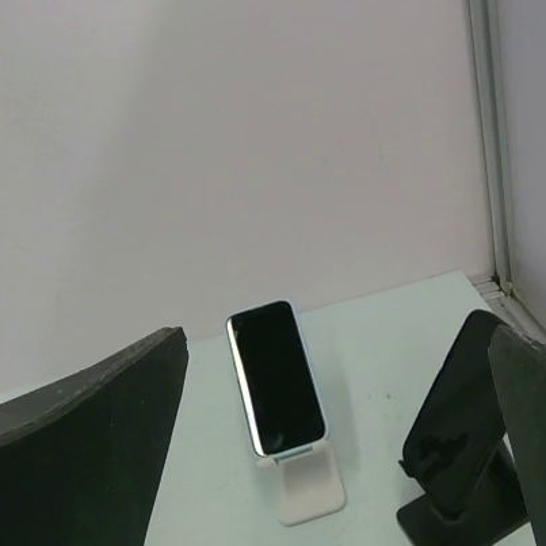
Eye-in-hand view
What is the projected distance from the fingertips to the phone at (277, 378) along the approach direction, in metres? 0.163 m
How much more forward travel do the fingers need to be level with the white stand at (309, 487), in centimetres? 9.0 cm
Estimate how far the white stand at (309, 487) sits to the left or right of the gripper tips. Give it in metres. 0.030 m left
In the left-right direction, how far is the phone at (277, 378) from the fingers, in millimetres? 59 mm left
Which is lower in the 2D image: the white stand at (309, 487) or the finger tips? the white stand at (309, 487)
